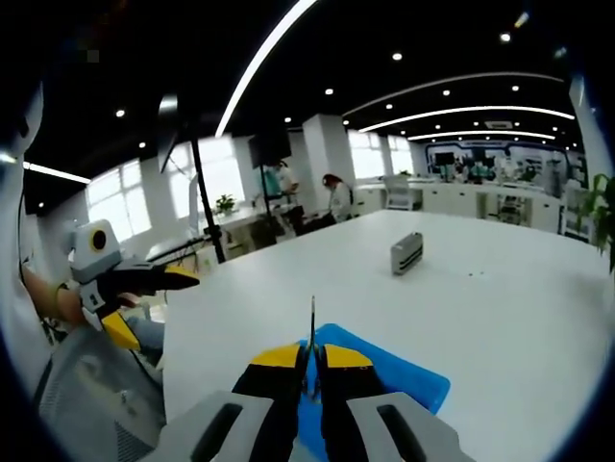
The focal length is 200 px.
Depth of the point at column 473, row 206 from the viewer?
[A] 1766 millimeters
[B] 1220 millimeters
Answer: A
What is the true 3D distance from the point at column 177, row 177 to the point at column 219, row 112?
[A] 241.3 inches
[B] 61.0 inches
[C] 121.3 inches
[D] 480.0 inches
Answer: B
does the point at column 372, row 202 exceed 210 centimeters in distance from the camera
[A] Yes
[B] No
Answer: A
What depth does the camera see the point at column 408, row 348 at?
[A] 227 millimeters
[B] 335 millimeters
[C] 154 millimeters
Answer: A
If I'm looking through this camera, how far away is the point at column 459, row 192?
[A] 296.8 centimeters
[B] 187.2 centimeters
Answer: B
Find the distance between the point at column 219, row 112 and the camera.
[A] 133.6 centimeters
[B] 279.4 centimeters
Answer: B
